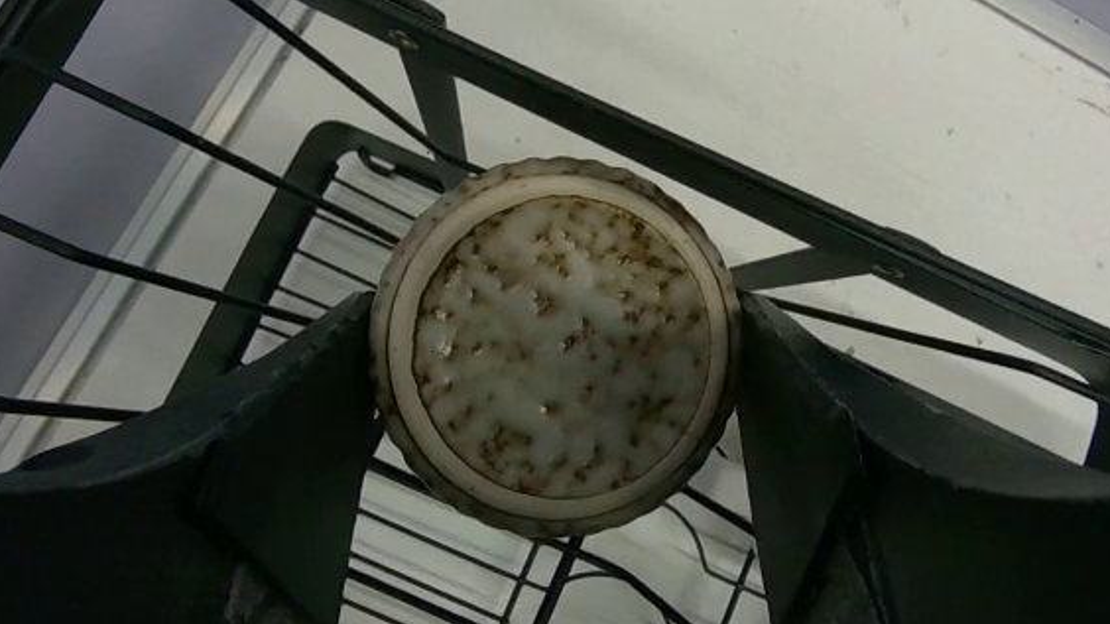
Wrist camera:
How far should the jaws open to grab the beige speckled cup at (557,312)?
About 0.062m across.
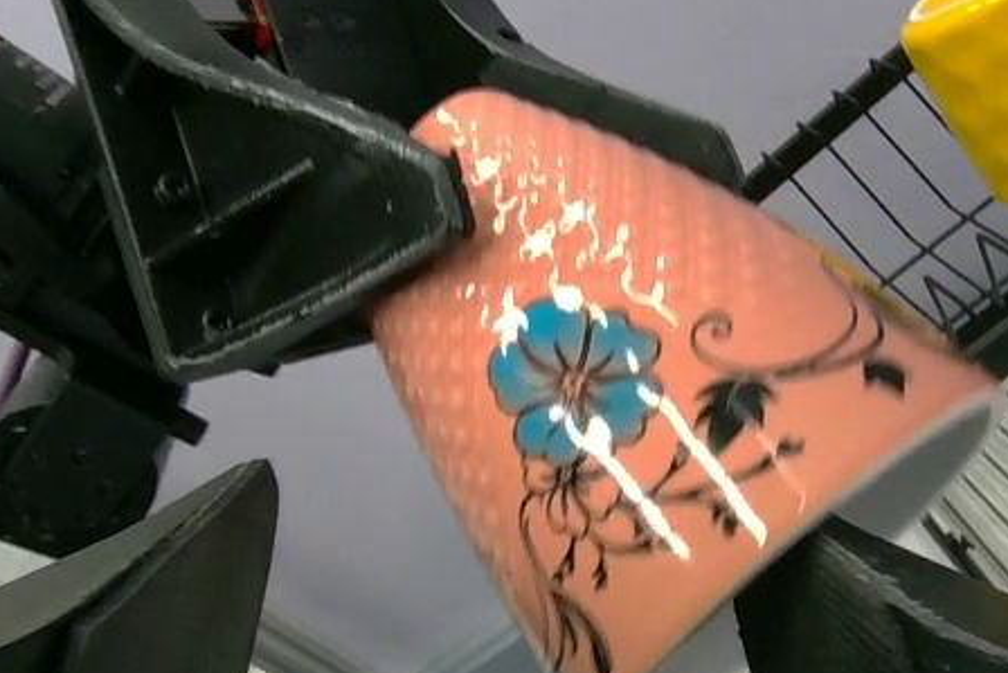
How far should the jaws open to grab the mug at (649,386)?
About 0.061m across.
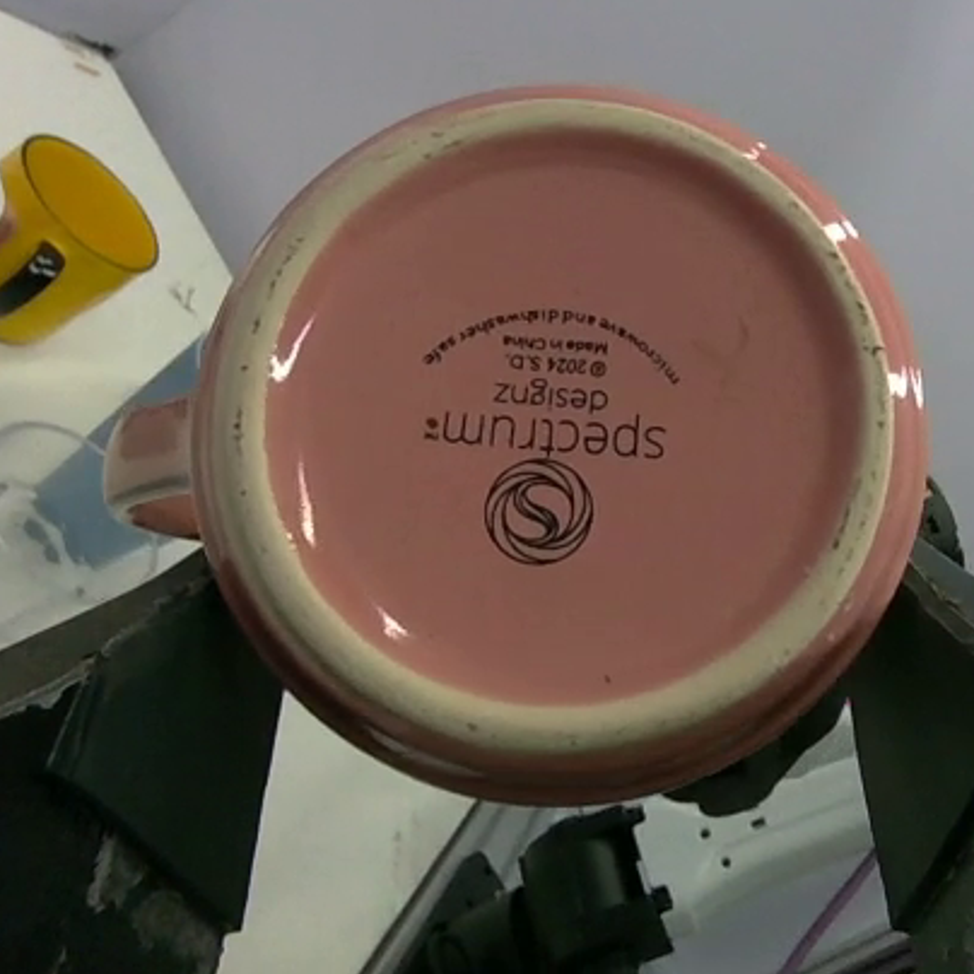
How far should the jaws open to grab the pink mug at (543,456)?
About 0.079m across.
